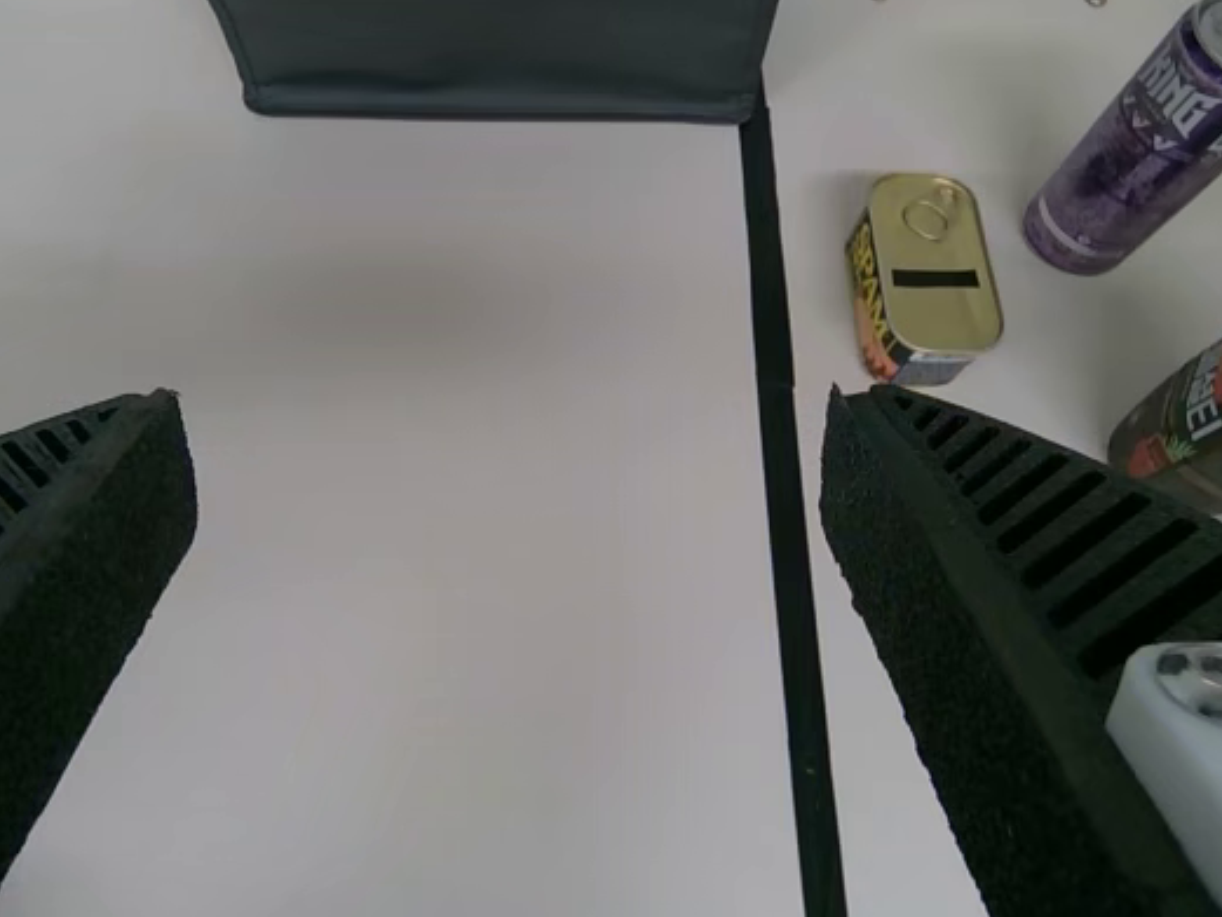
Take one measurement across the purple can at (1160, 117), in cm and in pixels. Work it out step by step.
Real size ≈ 5.7 cm
Endpoints: (1128, 85), (1218, 174)
Size in pixels = √((1218 - 1128)² + (174 - 85)²) = 127 px
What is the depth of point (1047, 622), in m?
0.074
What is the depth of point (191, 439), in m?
0.454
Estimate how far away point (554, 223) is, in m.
0.509
